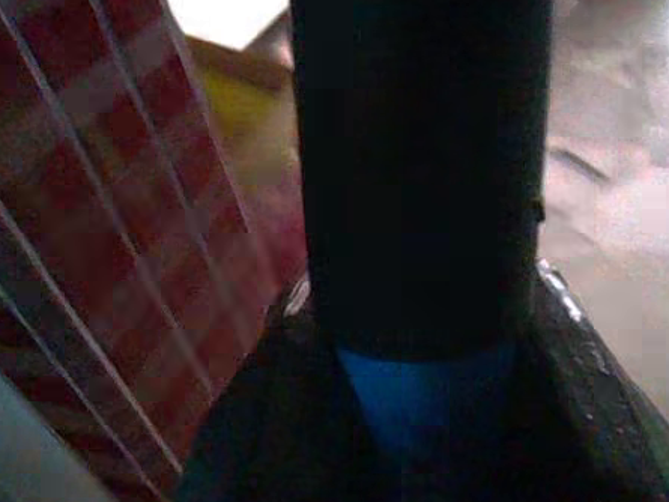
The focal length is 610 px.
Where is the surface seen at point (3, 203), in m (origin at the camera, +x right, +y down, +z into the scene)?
(-0.125, -0.018, 0.235)

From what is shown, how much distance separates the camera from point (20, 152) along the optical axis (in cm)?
23.9

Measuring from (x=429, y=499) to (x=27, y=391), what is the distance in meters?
0.298

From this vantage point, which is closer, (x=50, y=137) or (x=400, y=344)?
(x=400, y=344)

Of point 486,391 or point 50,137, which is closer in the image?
point 486,391

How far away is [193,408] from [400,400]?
311mm

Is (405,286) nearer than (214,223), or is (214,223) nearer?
(405,286)

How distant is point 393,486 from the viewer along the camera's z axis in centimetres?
7.2

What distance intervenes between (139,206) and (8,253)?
0.240ft

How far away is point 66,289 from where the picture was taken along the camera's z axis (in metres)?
0.265

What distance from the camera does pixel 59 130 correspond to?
0.256 m

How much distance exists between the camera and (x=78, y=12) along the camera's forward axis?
0.263 m

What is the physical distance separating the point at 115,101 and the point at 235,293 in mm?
149

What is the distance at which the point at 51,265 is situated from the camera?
257 millimetres

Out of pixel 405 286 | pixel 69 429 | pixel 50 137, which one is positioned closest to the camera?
pixel 405 286

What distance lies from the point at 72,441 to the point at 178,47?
22.2cm

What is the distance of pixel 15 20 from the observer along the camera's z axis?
0.234 meters

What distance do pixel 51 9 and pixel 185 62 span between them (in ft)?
0.304

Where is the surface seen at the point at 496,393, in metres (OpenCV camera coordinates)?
(0.018, 0.016, 0.067)

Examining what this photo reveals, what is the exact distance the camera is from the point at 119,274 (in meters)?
0.294

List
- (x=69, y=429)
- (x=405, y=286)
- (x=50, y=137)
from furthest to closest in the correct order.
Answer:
(x=69, y=429) > (x=50, y=137) > (x=405, y=286)

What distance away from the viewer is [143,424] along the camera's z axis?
1.047 ft

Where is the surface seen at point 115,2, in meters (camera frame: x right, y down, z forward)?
(-0.100, -0.114, 0.283)
